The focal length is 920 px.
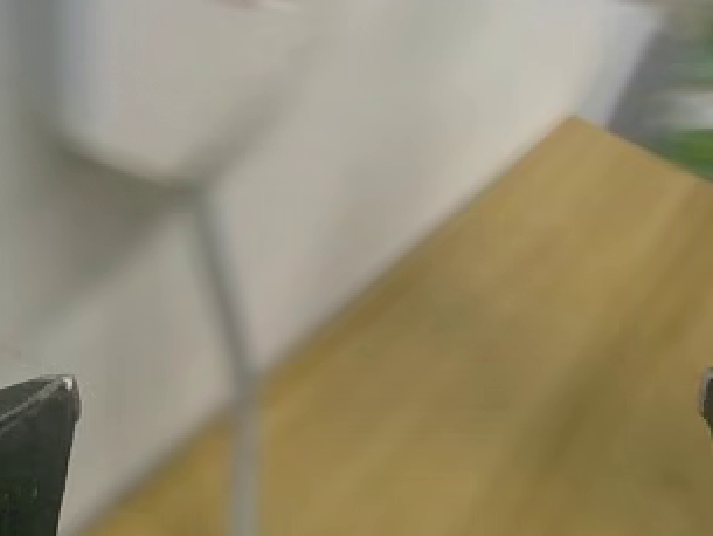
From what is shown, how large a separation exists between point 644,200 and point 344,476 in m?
0.33

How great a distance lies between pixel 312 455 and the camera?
13.97 inches

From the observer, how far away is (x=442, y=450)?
1.223 feet

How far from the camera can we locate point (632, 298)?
1.631ft

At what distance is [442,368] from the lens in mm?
414

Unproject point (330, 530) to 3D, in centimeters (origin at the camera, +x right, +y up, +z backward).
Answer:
(-1.0, -9.4, -32.8)

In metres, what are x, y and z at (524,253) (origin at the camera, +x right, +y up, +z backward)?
(0.090, 0.007, -0.510)

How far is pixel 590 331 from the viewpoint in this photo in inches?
18.20

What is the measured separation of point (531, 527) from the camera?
351mm

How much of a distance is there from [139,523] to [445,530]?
0.368 ft

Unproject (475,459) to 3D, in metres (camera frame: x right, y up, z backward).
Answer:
(0.047, -0.077, -0.372)

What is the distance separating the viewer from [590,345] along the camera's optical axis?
1.484ft

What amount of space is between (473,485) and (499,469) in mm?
16

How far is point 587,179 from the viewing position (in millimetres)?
600

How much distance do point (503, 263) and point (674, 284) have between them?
101mm

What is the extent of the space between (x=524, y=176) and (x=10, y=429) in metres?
0.52

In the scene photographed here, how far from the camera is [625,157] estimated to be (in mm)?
639
